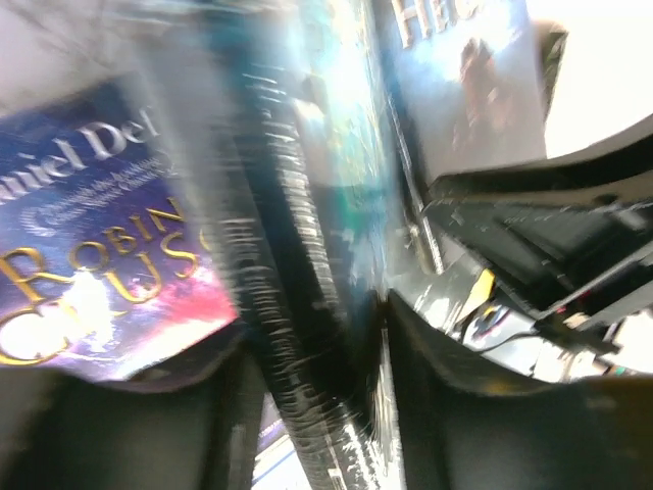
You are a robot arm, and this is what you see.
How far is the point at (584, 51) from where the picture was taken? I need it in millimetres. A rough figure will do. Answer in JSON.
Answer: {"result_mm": 466}
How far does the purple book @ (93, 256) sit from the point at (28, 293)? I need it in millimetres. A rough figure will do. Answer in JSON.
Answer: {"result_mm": 28}
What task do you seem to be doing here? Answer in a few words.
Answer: Picking up or arranging books
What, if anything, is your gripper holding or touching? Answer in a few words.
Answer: A glossy, dark-spined book
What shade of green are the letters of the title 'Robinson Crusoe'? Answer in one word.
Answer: Gold
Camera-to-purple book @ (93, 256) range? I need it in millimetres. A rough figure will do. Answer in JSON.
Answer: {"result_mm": 177}
